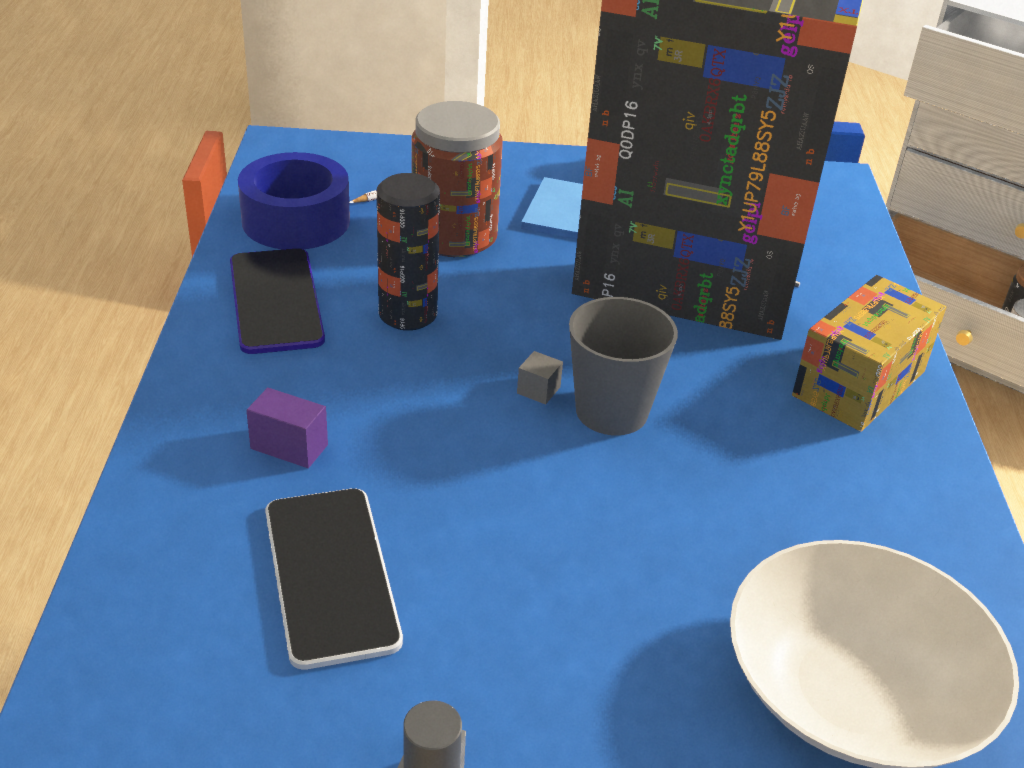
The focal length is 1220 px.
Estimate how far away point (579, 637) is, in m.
0.833
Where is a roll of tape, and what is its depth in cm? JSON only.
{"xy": [297, 214], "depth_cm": 116.0}
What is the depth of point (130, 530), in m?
0.887
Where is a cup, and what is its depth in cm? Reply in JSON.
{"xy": [617, 381], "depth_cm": 95.1}
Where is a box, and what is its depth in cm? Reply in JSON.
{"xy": [867, 351], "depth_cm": 98.5}
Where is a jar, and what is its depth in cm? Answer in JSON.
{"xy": [461, 172], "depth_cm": 112.5}
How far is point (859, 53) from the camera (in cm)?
351.1
